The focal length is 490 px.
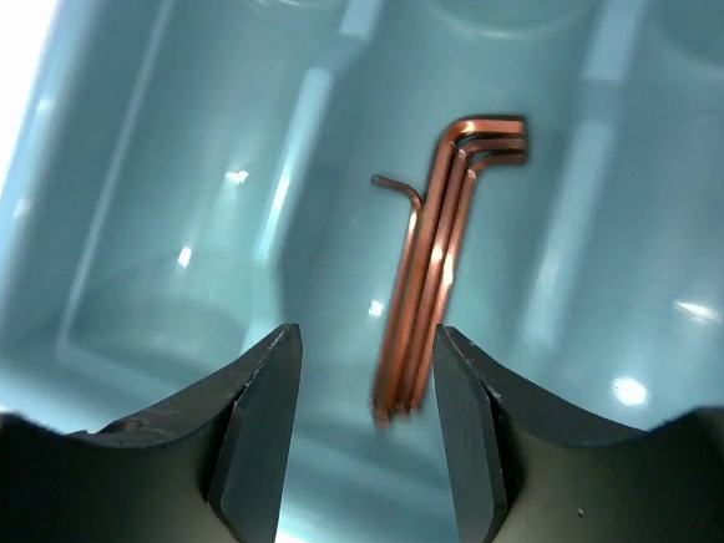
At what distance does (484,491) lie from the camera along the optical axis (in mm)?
84

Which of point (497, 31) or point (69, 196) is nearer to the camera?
point (69, 196)

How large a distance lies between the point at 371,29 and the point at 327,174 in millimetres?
84

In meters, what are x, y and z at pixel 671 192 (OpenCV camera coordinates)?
(0.165, -0.042, 0.259)

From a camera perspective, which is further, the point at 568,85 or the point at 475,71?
the point at 475,71

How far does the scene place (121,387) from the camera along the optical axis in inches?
10.15

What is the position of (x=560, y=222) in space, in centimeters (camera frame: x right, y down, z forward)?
(8.6, -2.1, 21.2)

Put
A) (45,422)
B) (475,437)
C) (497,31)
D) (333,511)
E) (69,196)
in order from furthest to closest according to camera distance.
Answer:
(497,31) → (69,196) → (45,422) → (333,511) → (475,437)

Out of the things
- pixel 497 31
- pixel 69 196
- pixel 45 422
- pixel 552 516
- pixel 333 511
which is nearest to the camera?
pixel 552 516

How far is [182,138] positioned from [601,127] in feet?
0.76

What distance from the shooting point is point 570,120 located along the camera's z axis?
0.23 metres

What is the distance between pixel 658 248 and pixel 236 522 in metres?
0.26

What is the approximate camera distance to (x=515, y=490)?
66 mm

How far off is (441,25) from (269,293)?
18.2cm

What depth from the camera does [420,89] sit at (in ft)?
0.95

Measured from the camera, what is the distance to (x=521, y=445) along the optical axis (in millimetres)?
63

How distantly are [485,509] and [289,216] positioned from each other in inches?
6.91

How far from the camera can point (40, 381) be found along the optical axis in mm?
238

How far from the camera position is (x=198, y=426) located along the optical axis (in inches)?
2.83

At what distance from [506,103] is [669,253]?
0.395 ft

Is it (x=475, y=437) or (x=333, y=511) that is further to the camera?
(x=333, y=511)

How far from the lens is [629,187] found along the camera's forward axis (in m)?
0.26

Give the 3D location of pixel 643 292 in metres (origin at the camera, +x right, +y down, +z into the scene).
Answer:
(0.149, 0.011, 0.256)
